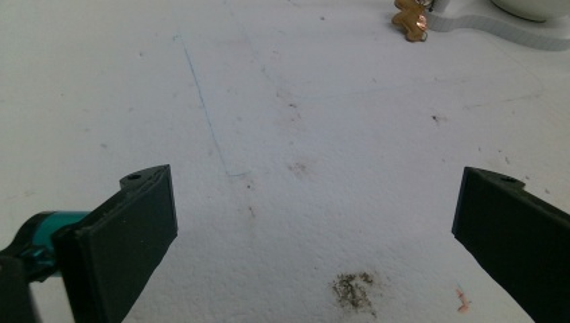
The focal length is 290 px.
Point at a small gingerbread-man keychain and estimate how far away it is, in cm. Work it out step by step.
Position in the image: (409, 18)
Endpoints: (393, 17), (426, 21)
Size in pixels = √((426 − 393)² + (21 − 17)²) = 33 px
Real size ≈ 3.6 cm
Distance from the camera = focal length × real size / size in pixels = 290 × 3.6 / 33 = 31.6 cm
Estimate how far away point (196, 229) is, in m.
0.14
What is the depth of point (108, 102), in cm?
18.5
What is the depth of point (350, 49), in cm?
27.4
